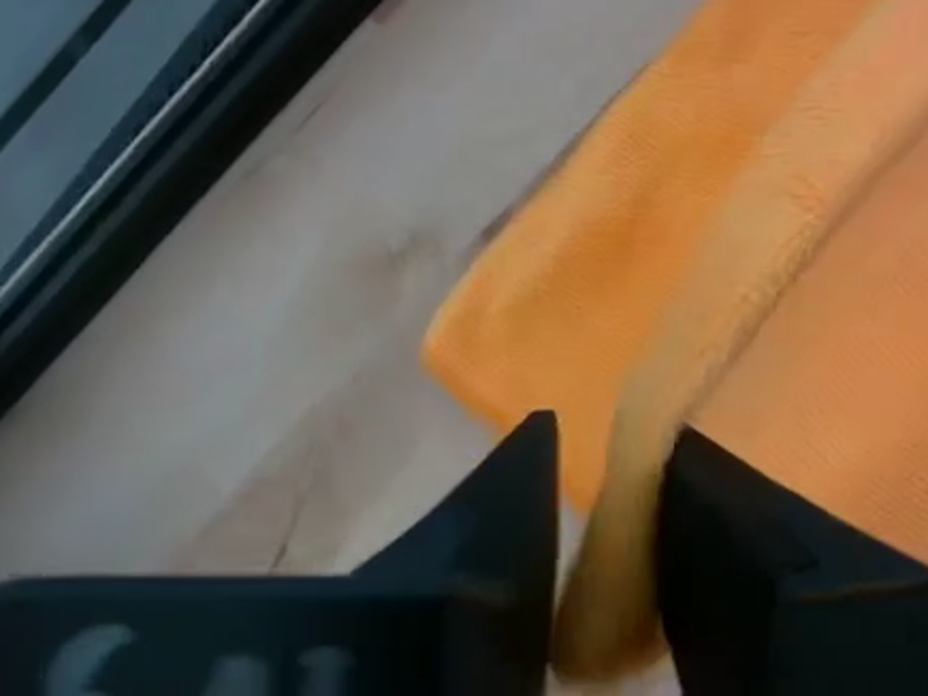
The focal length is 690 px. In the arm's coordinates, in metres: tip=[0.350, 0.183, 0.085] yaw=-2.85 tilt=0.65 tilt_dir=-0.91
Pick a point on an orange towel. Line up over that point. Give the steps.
Orange towel: at (632, 487)
Spot straight below the gripper: (652, 465)
Offset right in the picture ≈ 0.009 m (measured parallel to the ground, though from here the point appears left of the landing spot)
Offset up in the picture ≈ -0.008 m
Picture right, in the arm's axes = (cos(yaw), sin(yaw)) = (cos(-2.85), sin(-2.85)) = (-0.958, -0.287)
Picture up, in the arm's axes = (-sin(yaw), cos(yaw)) = (0.287, -0.958)
Move = offset right · picture right + offset up · picture up = 0.009 · (-0.958, -0.287) + (-0.008) · (0.287, -0.958) = (-0.011, 0.005) m
New position = tip + move = (0.350, 0.183) + (-0.011, 0.005) = (0.339, 0.188) m
Distance to move = √((-0.011)² + 0.005²) = 0.012 m
Lined up already (within 0.02 m)? 0.012 < 0.02, so yes
